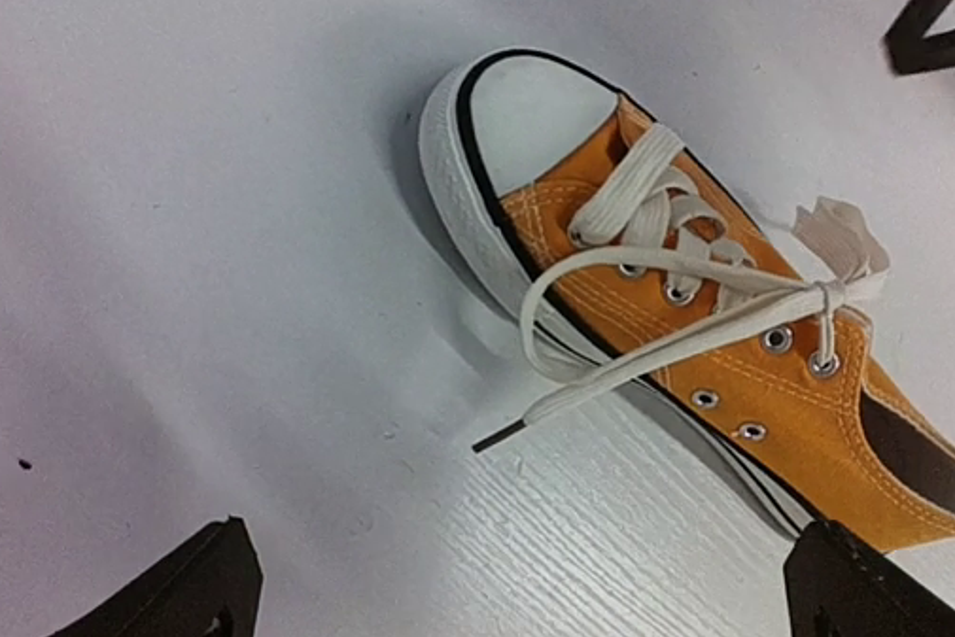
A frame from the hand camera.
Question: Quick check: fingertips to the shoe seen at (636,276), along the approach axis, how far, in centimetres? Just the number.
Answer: 10.4

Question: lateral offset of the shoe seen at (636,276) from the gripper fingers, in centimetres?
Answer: right 3.1

